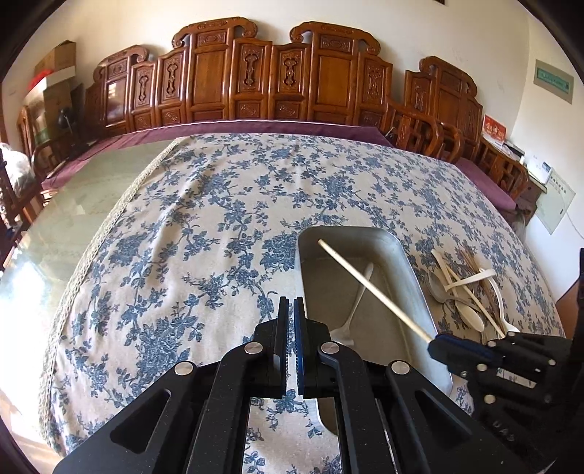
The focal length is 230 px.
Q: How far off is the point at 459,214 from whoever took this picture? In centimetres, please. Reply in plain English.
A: The distance from the camera to the point at 459,214 is 40.6 cm.
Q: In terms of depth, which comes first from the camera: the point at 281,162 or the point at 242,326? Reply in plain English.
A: Of the point at 281,162 and the point at 242,326, the lower depth value goes to the point at 242,326.
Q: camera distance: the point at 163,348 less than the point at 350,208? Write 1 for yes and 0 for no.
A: 1
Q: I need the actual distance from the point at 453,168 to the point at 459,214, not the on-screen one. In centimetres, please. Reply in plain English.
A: The direct distance between the point at 453,168 and the point at 459,214 works out to 37.0 cm.
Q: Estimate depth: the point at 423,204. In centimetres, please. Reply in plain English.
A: Along the camera's viewing axis, the point at 423,204 is 40.9 cm out.
